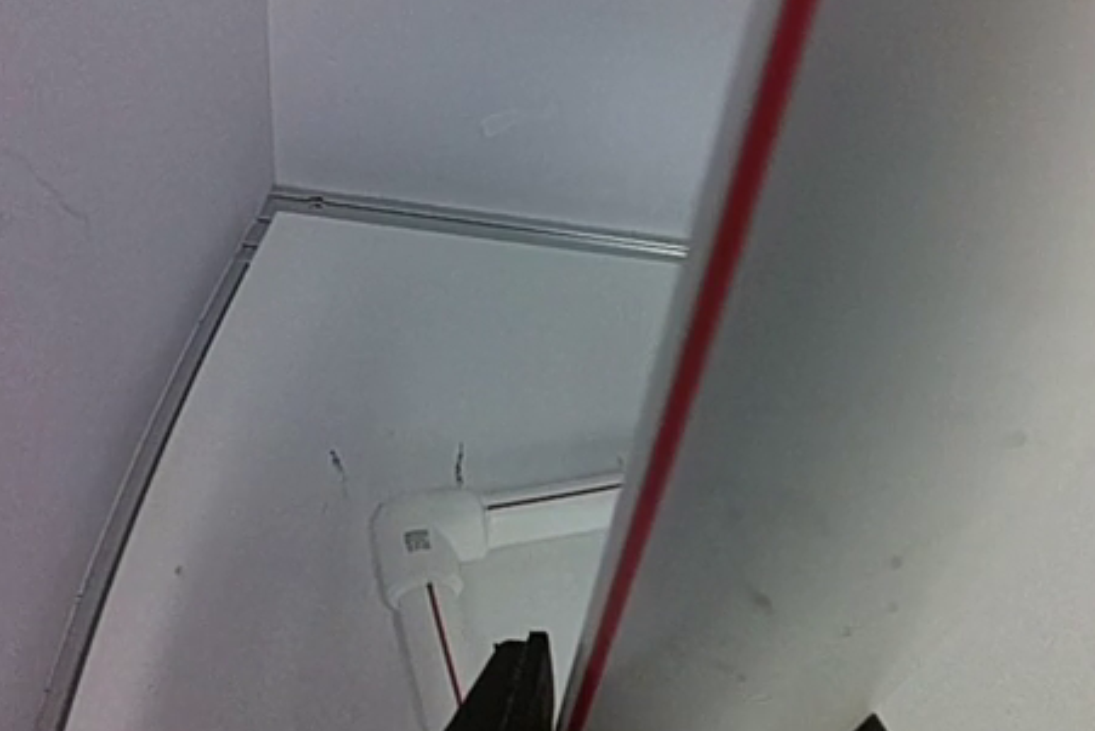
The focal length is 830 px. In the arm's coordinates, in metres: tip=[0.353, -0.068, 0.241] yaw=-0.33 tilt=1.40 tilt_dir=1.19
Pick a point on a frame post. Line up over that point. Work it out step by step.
Frame post: at (1011, 171)
Where the gripper would land: below the picture
Error right in the picture ≈ -0.002 m
Error up in the picture ≈ -0.010 m (measured parallel to the ground, though from here the point appears above the landing spot)
Picture right, in the arm's axes = (cos(yaw), sin(yaw)) = (cos(-0.33), sin(-0.33)) = (0.946, -0.324)
Picture up, in the arm's axes = (-sin(yaw), cos(yaw)) = (0.324, 0.946)
Move = error right * picture right + error up * picture up = -0.002 * (0.946, -0.324) + (-0.010) * (0.324, 0.946) = (-0.005, -0.009) m
Target = tip + move = (0.353, -0.068) + (-0.005, -0.009) = (0.348, -0.077) m
Distance to move = sqrt((-0.005)^2 + (-0.009)^2) = 0.010 m
Lined up before moving (within 0.02 m)? 0.010 < 0.02, so yes
